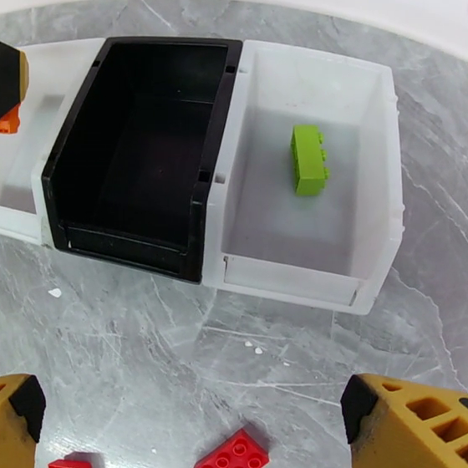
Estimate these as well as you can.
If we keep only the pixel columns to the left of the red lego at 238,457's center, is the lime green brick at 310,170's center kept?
no
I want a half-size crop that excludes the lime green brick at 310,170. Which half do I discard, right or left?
right
